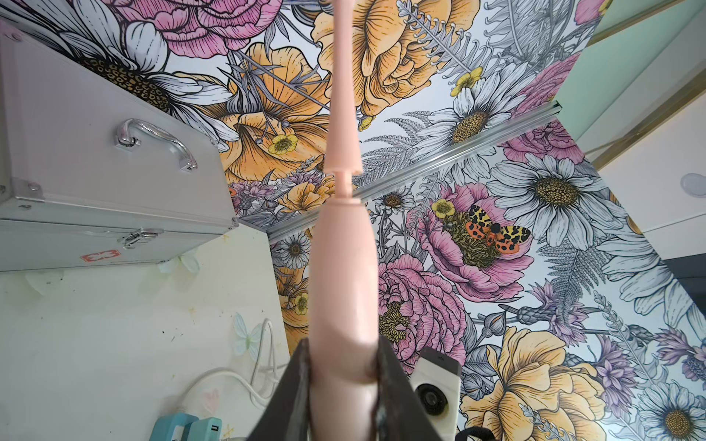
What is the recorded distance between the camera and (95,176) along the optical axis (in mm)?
230

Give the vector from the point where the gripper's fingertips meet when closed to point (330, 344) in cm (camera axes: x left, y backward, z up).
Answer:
(0.5, 1.1, 0.9)

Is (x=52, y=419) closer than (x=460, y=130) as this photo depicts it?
Yes

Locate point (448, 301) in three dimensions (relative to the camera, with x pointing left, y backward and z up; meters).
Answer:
(-0.284, -0.680, -0.228)

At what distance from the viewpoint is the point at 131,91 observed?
341 mm

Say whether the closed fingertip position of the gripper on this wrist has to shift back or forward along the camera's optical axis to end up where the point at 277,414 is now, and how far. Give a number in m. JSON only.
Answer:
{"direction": "back", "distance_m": 0.032}

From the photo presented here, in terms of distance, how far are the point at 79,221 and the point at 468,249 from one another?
763mm

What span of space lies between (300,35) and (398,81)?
210mm

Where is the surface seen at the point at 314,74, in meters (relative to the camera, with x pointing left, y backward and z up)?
(0.051, -0.409, 0.216)

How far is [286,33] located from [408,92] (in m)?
0.27

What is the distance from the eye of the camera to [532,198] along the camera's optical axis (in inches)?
27.00

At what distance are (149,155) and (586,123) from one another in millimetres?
1696

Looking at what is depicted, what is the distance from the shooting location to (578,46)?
552mm

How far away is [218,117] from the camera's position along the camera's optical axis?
0.42m

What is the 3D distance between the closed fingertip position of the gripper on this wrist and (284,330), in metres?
0.70

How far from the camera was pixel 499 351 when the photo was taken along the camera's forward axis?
0.62m

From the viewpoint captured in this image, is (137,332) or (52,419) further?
(137,332)

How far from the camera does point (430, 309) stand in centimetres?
68.9

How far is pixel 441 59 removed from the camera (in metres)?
0.46

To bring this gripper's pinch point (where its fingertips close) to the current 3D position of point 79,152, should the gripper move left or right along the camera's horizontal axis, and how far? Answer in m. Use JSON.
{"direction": "left", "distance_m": 0.242}

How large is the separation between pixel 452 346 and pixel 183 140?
73.1 cm

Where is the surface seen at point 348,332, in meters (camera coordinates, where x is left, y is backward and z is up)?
(-0.001, -0.084, -0.038)

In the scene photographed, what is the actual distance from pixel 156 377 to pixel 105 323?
10.4 cm

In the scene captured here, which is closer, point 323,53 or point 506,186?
point 323,53

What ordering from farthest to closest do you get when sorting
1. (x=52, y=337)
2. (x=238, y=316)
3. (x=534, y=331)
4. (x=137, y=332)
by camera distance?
(x=534, y=331) > (x=238, y=316) > (x=137, y=332) > (x=52, y=337)

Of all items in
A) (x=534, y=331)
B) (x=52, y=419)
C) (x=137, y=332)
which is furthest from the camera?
(x=534, y=331)

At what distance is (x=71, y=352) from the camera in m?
0.29
